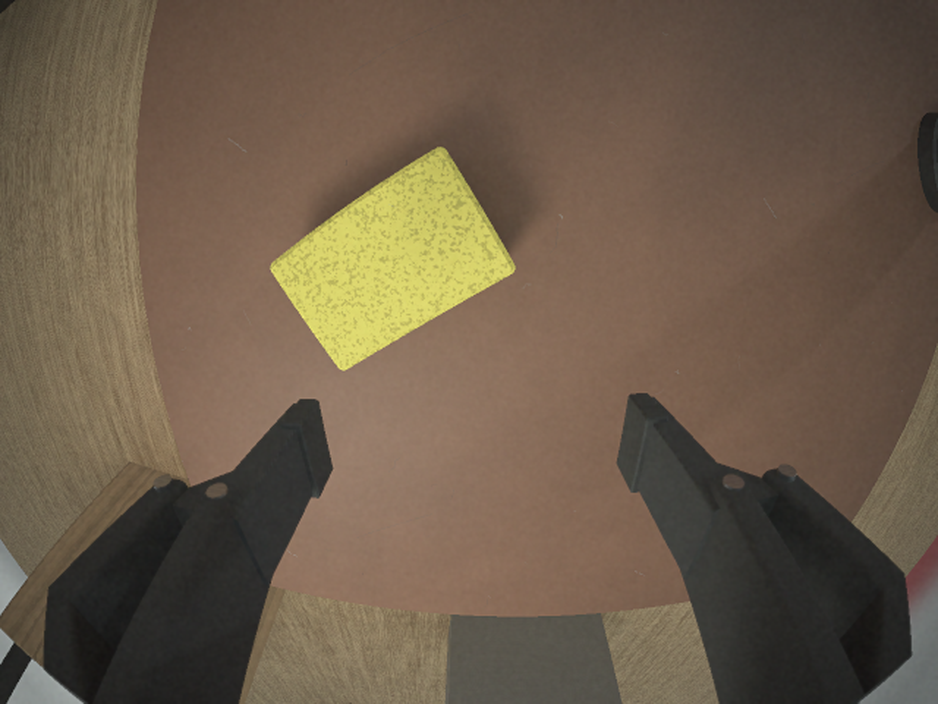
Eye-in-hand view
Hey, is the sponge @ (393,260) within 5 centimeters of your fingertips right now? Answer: nope
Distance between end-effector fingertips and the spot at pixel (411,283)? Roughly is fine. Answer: 8 centimeters
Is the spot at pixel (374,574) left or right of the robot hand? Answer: left
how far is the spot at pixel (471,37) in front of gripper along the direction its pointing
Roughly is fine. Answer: 10 centimeters
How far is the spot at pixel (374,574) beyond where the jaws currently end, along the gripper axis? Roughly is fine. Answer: 11 centimeters
